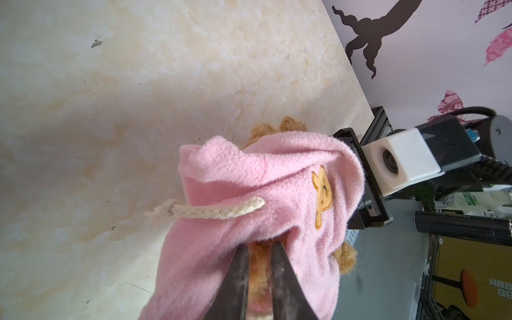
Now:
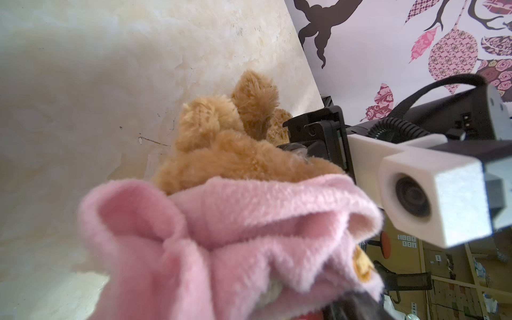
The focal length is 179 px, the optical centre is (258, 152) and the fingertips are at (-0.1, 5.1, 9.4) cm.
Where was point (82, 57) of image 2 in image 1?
[180, 93]
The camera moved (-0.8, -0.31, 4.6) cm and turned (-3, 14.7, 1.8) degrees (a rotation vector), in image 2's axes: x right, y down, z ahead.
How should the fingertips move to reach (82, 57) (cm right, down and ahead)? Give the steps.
Same point in image 1: (180, 93)
Lens distortion: small, but non-square pixels can throw off triangulation
Depth by eye ≈ 17.4 cm
Right of the camera ≈ -17.3 cm
Down from the camera ≈ -8.6 cm
Offset = (right, down, depth) − fingertips = (-17.3, -8.6, 17.4) − (-0.1, 5.1, 9.4) = (-17.2, -13.7, 8.0) cm
Is that point where the fingertips would close? no
